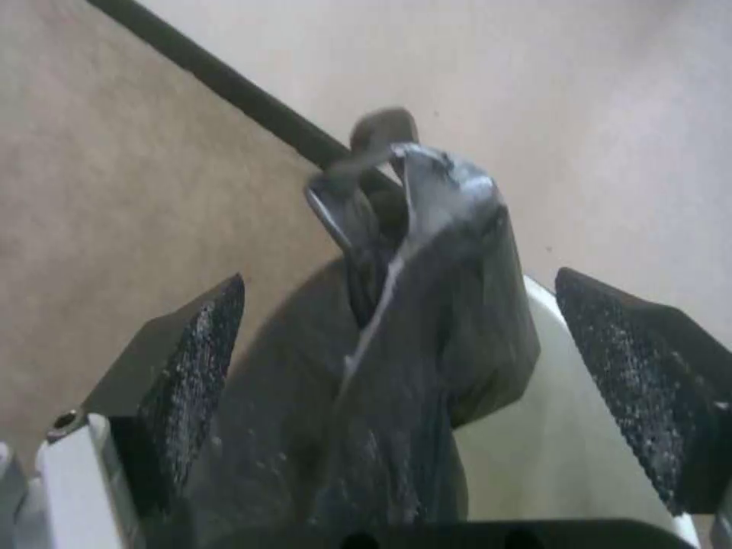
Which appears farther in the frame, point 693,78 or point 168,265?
point 168,265

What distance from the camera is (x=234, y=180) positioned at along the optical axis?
1.974 ft

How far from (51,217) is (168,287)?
192 mm

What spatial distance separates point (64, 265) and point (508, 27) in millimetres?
596

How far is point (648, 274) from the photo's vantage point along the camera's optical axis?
456mm

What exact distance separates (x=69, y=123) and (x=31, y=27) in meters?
0.194

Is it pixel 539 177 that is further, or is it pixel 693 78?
pixel 539 177

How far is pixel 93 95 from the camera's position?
62.1cm

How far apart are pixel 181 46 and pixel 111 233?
0.291m

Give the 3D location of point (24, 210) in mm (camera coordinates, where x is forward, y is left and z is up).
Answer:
(518, 485, 68)

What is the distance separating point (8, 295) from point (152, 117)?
0.286m

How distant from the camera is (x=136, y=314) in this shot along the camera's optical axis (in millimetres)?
481

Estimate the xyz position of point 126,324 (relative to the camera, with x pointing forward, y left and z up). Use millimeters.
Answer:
(474, 311, -49)

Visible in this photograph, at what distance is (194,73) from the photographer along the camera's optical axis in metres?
0.670

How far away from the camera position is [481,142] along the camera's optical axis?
1.557 feet

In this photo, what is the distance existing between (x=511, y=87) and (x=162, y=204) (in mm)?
502

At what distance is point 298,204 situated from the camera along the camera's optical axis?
1.981ft

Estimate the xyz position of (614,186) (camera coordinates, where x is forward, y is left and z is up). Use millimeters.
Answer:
(421, -284, 75)

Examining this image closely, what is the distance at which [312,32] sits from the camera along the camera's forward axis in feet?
1.669

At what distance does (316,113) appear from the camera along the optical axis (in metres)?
0.590
